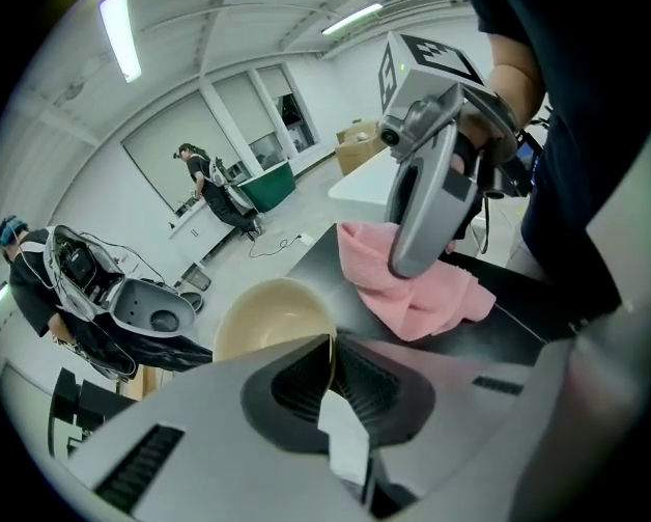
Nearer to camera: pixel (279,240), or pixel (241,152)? Pixel (279,240).
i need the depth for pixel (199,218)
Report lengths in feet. Roughly 6.6 feet.
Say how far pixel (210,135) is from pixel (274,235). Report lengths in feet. Roughly 7.9 feet.
